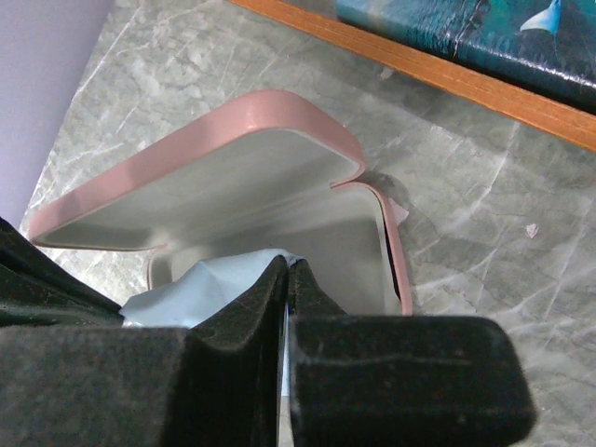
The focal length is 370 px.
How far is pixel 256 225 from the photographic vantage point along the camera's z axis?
0.20m

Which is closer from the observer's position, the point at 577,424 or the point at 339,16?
the point at 577,424

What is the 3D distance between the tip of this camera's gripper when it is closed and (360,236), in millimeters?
38

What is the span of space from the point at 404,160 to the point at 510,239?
55 mm

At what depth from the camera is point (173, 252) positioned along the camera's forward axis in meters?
0.24

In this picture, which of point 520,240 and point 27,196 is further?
point 27,196

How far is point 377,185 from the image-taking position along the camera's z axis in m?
0.17

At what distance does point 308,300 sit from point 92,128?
31.1cm

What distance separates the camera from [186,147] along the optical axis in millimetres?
119

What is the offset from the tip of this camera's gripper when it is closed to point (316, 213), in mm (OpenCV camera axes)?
(9, -20, 35)

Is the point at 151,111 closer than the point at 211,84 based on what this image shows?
No

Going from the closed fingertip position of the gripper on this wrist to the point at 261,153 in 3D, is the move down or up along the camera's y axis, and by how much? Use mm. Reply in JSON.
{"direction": "up", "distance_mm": 42}

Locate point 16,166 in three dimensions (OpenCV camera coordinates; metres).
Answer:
(-0.304, -0.057, 0.381)

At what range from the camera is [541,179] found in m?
0.14

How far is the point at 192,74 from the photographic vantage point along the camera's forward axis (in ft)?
0.83

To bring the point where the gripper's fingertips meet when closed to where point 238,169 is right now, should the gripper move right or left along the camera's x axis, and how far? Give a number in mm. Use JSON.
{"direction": "left", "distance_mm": 23}

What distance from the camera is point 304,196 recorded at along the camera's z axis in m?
0.18

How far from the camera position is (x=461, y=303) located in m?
0.15

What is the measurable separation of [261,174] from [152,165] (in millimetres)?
44

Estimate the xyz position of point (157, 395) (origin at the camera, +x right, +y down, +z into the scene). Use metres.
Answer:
(-0.012, 0.014, 0.030)

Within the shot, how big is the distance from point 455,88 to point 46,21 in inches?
14.66

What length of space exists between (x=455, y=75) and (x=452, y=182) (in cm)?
4.5

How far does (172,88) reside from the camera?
0.26 meters

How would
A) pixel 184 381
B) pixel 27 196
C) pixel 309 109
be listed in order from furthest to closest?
pixel 27 196 → pixel 309 109 → pixel 184 381

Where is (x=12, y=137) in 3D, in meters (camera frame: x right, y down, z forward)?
(-0.294, -0.084, 0.363)

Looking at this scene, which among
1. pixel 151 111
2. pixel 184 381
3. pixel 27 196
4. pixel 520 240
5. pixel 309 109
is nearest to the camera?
pixel 184 381
